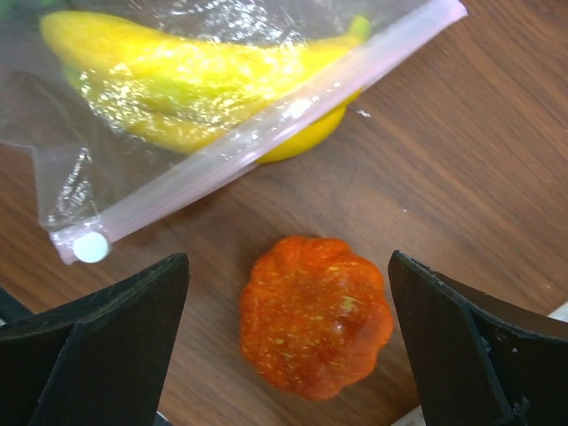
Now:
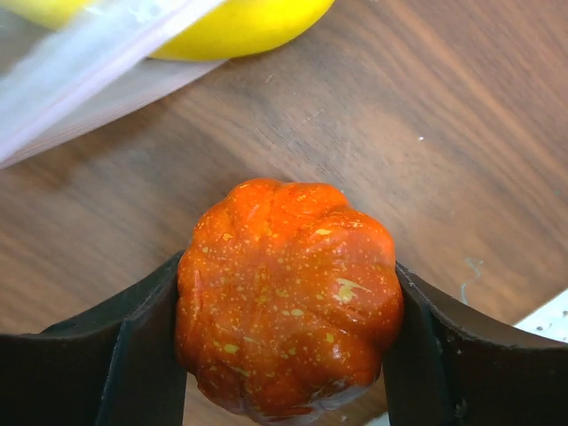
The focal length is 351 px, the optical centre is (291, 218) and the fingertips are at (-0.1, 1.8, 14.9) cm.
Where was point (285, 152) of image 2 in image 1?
[305, 221]
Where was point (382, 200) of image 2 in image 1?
[377, 254]
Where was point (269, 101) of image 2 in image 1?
[294, 186]
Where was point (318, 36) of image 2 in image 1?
[329, 142]
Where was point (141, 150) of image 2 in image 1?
[206, 220]
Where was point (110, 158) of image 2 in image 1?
[185, 225]
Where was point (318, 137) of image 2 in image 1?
[329, 210]
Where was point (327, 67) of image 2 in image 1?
[335, 162]
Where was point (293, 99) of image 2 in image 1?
[311, 185]
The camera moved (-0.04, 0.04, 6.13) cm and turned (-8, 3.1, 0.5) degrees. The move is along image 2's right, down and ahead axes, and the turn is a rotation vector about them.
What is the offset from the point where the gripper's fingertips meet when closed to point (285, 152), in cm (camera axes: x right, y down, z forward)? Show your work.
In image 1: (305, 221)
Lens distortion: small
Without the rotation = (305, 221) rotated by (8, -3.1, -0.5) degrees = (286, 172)
Disparity in y = 172 - 152 = 20 px
Pixels from centre = 172 - 218 = -46 px
Depth = (focal length * move down - pixels from centre * move ahead) / disparity = (351 * 0.04 - (-46) * 6.13) / 20 = (14.04 - (-281.98)) / 20 = 296.02 / 20 = 14.8 cm
Right of the camera = (x - centre x) * depth / focal length = (285 - 291) * 14.8 / 351 = -0.3 cm
Down from the camera = (y - centre y) * depth / focal length = (152 - 218) * 14.8 / 351 = -2.8 cm
Offset = (right, down, depth) - fingertips = (-0.3, -2.8, 14.8) - (-0.1, 1.8, 14.9) = (-0.2, -4.6, -0.1) cm
Is that point where the fingertips would close? no
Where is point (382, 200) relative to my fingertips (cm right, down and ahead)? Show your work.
In image 1: (377, 254)
Lens distortion: small
Without the rotation = (377, 254) rotated by (8, -3.1, -0.5) degrees = (357, 204)
Disparity in x = 357 - 382 = -25 px
Pixels from centre = 357 - 291 = 66 px
Depth = (focal length * move right - pixels from centre * move ahead) / disparity = (351 * (-0.04) - 66 * 6.13) / (-25) = (-14.04 - 404.58) / (-25) = -418.62 / (-25) = 16.7 cm
Right of the camera = (x - centre x) * depth / focal length = (382 - 291) * 16.7 / 351 = 4.3 cm
Down from the camera = (y - centre y) * depth / focal length = (200 - 218) * 16.7 / 351 = -0.9 cm
Offset = (right, down, depth) - fingertips = (4.3, -0.9, 16.7) - (-0.1, 1.8, 14.9) = (4.4, -2.7, 1.8) cm
Is that point where the fingertips would close? no
